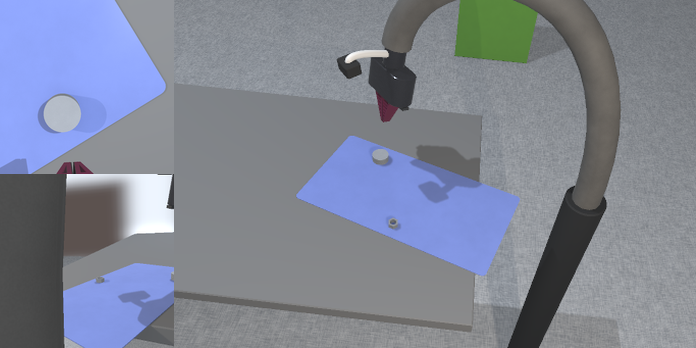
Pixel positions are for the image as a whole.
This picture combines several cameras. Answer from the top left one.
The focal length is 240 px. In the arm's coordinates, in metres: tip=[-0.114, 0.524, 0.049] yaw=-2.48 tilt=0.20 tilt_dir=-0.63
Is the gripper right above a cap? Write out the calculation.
Cap: at (62, 112)
Going straight down, the gripper lands at: (69, 127)
Offset right in the image ≈ -0.007 m
Offset up in the image ≈ 0.021 m
Image right, in the arm's axes = (cos(yaw), sin(yaw)) = (cos(-2.48), sin(-2.48)) = (-0.789, -0.614)
Image up, in the arm's axes = (-sin(yaw), cos(yaw)) = (0.614, -0.789)
Move = offset right × image right + offset up × image up = -0.007 × (-0.789, -0.614) + 0.021 × (0.614, -0.789) = (0.018, -0.012) m
Target = tip + move = (-0.114, 0.524) + (0.018, -0.012) = (-0.096, 0.512) m
Length of the move = √(0.018² + (-0.012)²) = 0.022 m
Lined up (within 0.02 m)? 0.022 ≥ 0.02, so no
